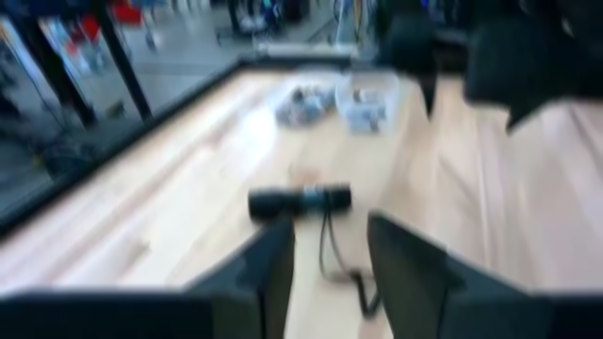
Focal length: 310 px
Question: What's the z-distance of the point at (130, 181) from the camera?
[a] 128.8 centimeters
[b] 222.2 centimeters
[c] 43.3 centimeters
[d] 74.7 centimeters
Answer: [c]

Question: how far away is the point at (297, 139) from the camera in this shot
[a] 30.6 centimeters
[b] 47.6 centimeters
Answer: [b]

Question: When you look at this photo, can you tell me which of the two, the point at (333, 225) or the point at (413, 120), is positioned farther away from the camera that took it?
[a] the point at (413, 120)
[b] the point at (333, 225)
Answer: [a]

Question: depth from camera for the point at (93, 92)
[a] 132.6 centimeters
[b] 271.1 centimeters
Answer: [b]

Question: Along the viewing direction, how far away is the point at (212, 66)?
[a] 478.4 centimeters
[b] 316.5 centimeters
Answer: [b]

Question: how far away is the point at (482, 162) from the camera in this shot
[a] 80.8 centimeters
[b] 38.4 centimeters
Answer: [b]

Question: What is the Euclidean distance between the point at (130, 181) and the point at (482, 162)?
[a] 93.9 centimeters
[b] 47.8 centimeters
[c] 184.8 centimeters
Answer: [b]

